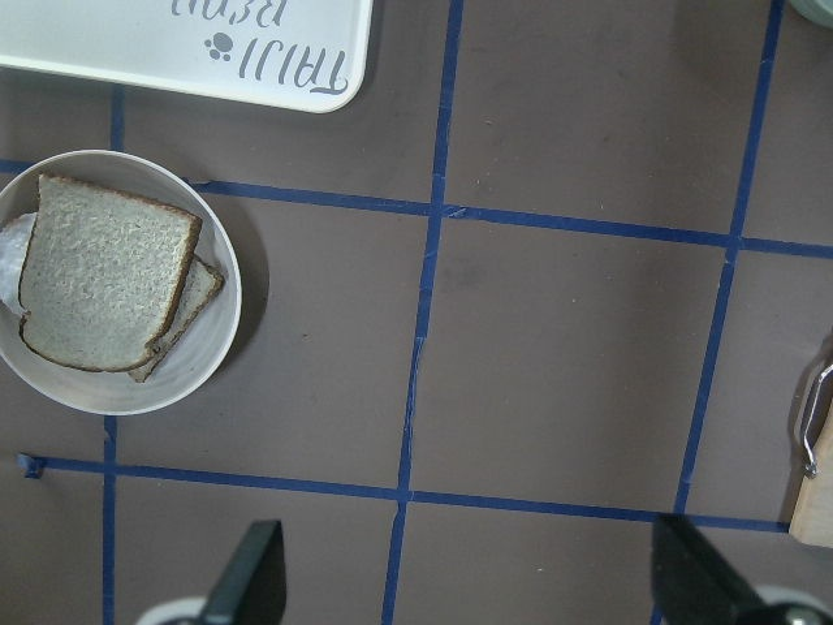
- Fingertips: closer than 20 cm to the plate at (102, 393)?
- no
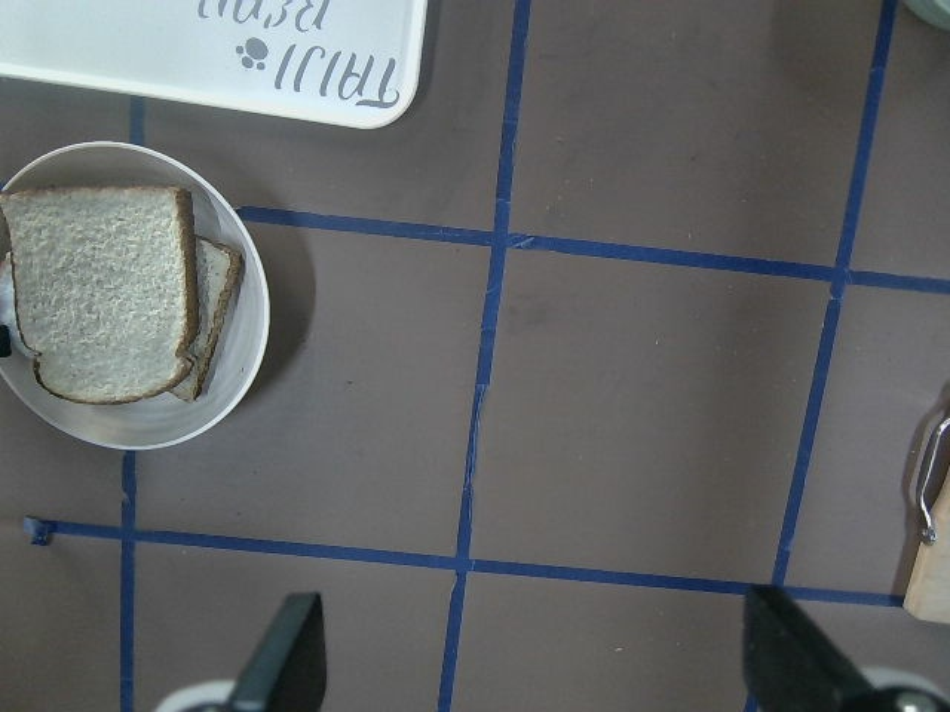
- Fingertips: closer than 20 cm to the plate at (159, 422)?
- no
